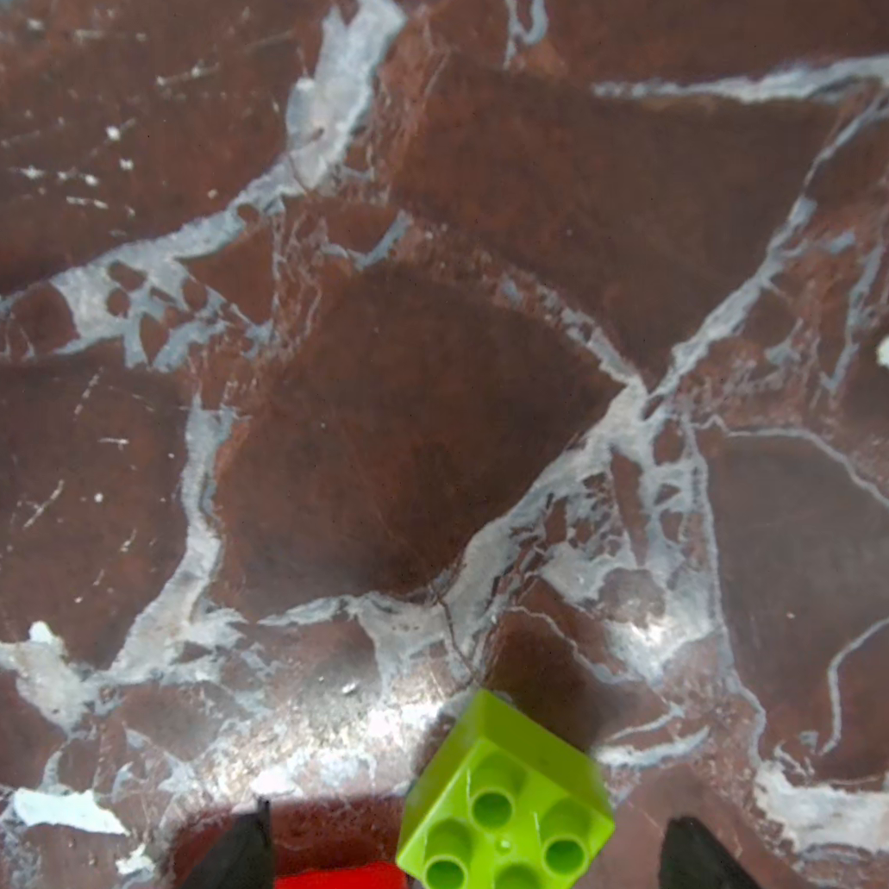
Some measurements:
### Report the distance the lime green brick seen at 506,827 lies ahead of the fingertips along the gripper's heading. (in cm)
1 cm

